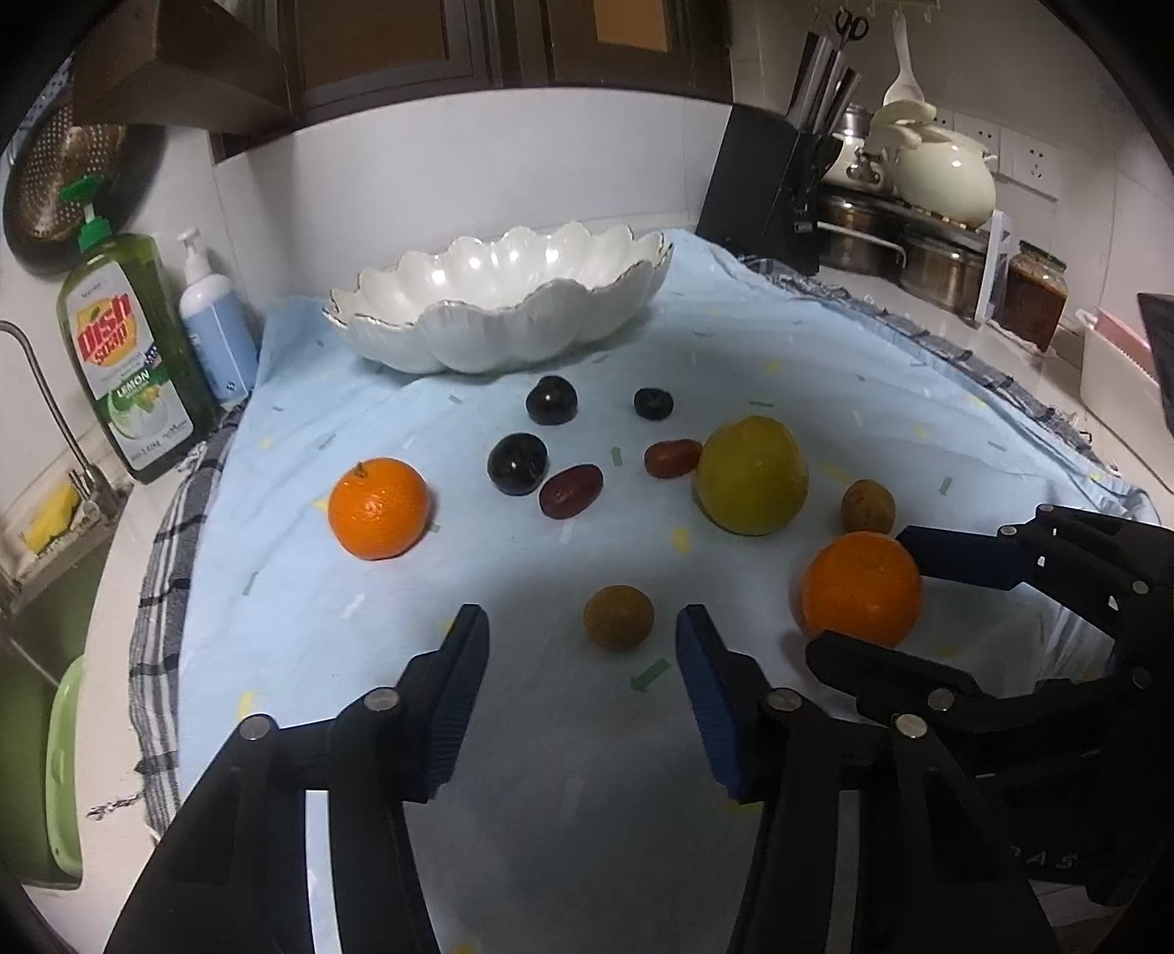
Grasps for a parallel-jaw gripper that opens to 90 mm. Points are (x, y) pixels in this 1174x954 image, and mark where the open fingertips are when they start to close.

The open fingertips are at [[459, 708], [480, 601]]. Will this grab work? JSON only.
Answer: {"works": false, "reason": "misses"}

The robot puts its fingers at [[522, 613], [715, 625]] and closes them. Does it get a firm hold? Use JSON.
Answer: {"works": true}

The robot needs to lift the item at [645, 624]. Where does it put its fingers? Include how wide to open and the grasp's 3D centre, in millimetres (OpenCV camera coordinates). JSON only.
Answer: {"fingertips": [[616, 580], [619, 677]], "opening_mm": 39, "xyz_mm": [12, 43, 149]}

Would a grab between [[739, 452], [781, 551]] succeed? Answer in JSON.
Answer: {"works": true}

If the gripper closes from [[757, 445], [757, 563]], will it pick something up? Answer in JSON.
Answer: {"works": true}

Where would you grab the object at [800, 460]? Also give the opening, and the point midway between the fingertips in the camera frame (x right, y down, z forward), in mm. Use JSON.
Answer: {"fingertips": [[676, 507], [815, 487]], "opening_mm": 67, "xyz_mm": [72, -1, 182]}

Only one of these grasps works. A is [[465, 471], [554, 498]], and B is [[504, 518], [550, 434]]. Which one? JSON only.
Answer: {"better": "B", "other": "blocked"}

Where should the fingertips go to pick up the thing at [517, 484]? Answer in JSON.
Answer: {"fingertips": [[467, 481], [572, 459]]}

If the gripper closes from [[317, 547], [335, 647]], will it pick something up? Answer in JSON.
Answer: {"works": false, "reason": "misses"}

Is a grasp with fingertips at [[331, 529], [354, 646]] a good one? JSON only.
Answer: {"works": false, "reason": "slips"}

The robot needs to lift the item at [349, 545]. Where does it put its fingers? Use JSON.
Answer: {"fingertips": [[303, 561], [464, 473]]}

